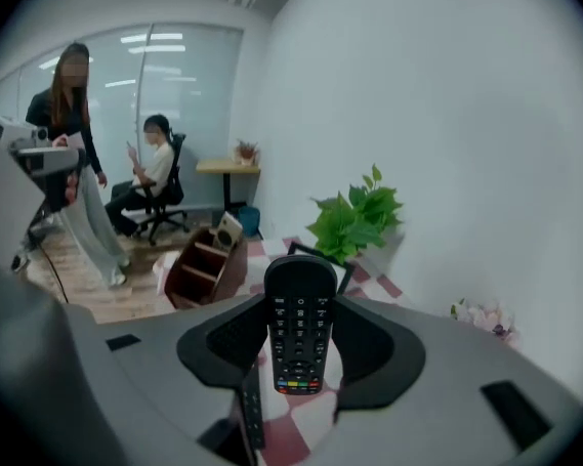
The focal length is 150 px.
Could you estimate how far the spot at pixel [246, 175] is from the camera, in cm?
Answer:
About 187 centimetres.
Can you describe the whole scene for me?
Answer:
A gripper holds a black remote control above a table with a pink and white checkered covering, where a brown compartment box and a green leafy plant can be seen. In the background, one person is standing and another is sitting in an office chair near a frosted glass wall.
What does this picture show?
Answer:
It shows a gripper holding a black remote control over a checkered table in a room with two people in the background.
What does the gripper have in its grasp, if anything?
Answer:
It is holding a black remote control.
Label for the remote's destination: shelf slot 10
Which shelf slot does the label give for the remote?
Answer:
Slot 10
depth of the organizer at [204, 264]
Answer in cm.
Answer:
About 31 centimetres.
